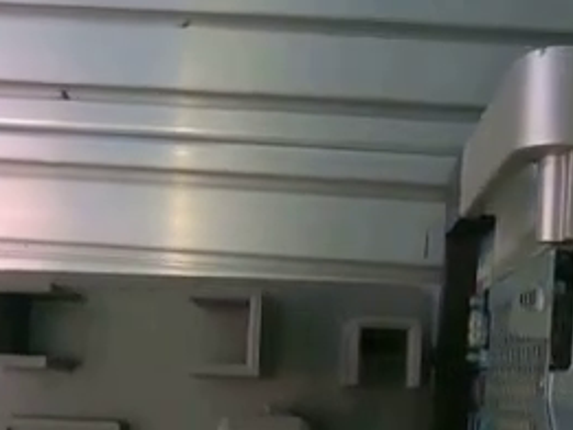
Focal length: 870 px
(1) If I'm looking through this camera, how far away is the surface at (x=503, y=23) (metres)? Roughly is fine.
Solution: 0.44
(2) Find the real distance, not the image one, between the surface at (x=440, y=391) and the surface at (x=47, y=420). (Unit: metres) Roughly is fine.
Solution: 0.18
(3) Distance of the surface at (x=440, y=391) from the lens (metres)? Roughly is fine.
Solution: 0.39
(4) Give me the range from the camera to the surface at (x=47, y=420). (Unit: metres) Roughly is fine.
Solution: 0.39
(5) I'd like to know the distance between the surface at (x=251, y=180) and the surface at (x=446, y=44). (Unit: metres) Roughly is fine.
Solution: 0.12
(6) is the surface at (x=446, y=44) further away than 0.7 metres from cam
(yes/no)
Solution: no
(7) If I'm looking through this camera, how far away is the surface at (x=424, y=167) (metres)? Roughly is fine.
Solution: 0.43
